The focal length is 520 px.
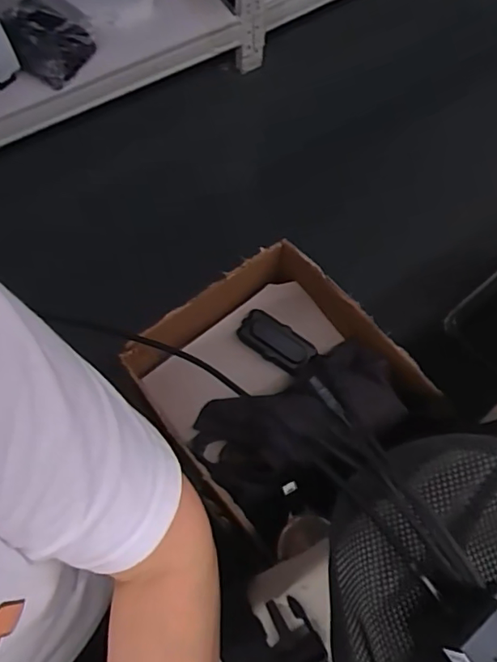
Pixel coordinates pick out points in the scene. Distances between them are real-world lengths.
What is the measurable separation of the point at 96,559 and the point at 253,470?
36.4 centimetres

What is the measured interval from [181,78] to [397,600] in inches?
61.48

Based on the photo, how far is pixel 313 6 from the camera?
1.532 meters

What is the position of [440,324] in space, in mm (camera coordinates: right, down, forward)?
(473, -17, 1291)

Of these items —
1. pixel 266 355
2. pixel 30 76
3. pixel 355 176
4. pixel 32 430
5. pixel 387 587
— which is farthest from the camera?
pixel 355 176

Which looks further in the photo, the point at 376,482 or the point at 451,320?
the point at 451,320

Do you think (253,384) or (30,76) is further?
(30,76)

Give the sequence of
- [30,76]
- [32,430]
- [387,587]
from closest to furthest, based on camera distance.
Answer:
[32,430], [387,587], [30,76]

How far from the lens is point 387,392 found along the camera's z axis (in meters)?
0.595

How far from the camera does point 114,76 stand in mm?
1441

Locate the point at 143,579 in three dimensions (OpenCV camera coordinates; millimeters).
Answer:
(-62, 148, 312)

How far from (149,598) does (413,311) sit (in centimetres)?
114.3

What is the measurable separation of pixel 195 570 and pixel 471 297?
3.531ft

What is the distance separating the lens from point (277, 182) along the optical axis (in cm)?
192.1

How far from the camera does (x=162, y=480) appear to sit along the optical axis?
292 millimetres

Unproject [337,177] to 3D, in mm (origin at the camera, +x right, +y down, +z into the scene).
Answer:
(311, -538, 1841)

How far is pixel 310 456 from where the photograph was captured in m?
0.589

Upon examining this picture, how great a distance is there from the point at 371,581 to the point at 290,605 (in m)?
0.056

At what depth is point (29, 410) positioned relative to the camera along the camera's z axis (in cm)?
21.8

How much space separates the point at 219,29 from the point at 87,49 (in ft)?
1.208

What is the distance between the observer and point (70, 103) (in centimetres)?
140.6

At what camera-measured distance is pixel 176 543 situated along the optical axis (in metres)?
0.314

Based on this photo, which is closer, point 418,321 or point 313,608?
point 313,608
